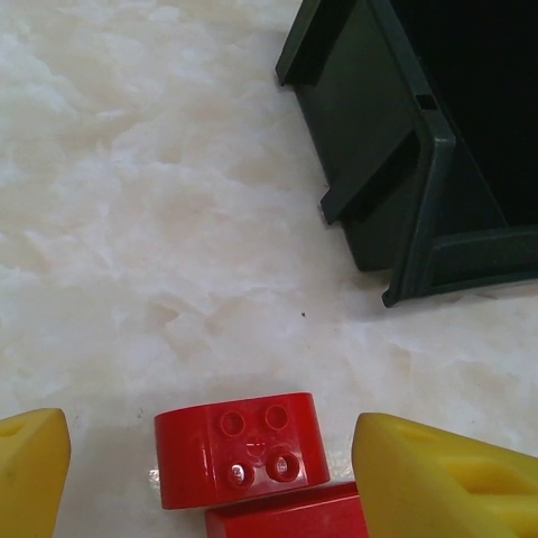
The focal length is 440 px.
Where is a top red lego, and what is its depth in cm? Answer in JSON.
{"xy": [243, 448], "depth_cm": 14.8}
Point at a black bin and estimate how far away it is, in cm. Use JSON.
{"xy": [396, 122], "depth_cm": 16.4}
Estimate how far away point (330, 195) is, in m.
0.211
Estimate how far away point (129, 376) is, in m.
0.171
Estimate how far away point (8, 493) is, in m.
0.068
